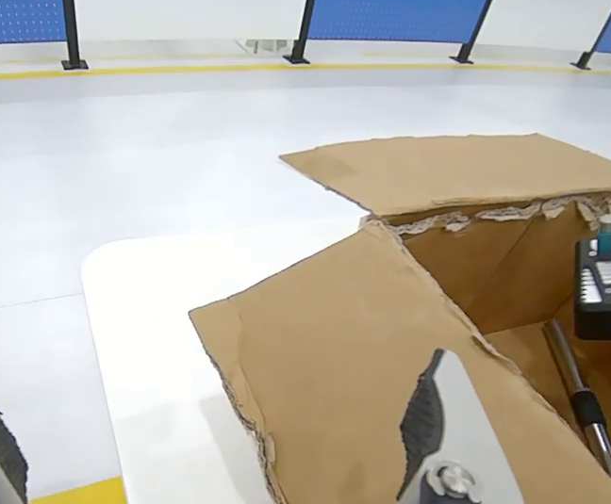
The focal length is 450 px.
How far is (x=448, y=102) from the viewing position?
10.612 feet

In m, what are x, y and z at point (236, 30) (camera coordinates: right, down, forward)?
(-0.429, -1.346, 2.954)

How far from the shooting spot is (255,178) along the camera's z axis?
6.390ft

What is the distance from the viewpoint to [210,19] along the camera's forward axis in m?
2.832

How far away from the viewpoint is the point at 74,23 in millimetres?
2415

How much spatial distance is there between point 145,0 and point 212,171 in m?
1.339

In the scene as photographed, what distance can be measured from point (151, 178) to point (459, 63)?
9.972ft

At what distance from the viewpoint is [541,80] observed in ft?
13.677

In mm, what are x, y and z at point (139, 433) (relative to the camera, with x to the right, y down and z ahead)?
(-113, 125, 286)

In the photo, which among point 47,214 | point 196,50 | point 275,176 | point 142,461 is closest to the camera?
point 142,461

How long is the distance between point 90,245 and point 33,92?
127.4 centimetres

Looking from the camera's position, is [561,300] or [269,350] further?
[561,300]

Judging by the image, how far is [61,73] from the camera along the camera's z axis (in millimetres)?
2390

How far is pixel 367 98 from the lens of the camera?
297.8 cm

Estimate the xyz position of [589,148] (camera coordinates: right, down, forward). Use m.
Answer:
(1.683, -0.604, 3.183)

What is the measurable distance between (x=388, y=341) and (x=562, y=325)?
13.86 inches

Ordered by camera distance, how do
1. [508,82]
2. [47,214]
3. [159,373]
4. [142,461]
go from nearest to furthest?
1. [142,461]
2. [159,373]
3. [47,214]
4. [508,82]

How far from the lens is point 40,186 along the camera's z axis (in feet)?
5.136

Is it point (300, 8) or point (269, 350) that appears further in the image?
point (300, 8)

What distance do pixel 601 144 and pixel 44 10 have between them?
10.977 ft

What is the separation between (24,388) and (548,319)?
1.047 meters

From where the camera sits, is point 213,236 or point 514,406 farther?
point 213,236

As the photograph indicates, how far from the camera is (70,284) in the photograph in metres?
1.240
